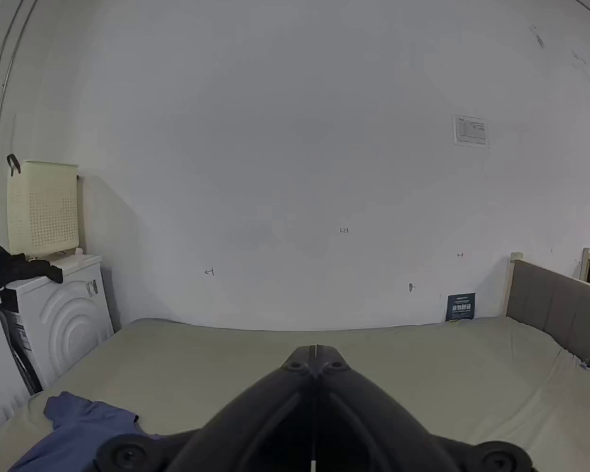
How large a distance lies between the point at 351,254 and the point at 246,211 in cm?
52.1

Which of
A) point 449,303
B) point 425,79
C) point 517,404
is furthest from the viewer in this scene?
point 449,303

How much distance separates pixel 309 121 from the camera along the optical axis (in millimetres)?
1153

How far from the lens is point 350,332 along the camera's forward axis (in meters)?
1.18

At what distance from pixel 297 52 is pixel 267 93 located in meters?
0.26

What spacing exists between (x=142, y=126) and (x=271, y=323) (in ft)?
3.97

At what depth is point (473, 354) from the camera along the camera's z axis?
0.85m

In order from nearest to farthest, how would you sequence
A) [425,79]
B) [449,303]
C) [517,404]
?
[517,404], [425,79], [449,303]

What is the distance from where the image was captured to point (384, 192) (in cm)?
116.9

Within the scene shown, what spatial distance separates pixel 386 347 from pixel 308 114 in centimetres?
107.9

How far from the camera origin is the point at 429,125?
1.11 m

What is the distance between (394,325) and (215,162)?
46.12 inches

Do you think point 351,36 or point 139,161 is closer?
point 351,36

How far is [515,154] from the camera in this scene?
1.08m

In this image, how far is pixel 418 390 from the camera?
70.5 cm

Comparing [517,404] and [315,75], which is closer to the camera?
[517,404]

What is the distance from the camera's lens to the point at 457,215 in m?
1.16

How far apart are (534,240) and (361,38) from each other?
1.45 metres

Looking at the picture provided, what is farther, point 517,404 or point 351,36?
point 351,36

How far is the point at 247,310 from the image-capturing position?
50.00 inches

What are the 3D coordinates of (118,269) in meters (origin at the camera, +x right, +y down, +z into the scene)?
(-0.985, 0.183, 1.301)

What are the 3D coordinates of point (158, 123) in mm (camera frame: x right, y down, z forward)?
(-704, -568, 1192)

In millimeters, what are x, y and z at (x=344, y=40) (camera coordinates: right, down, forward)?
(222, -967, 1087)
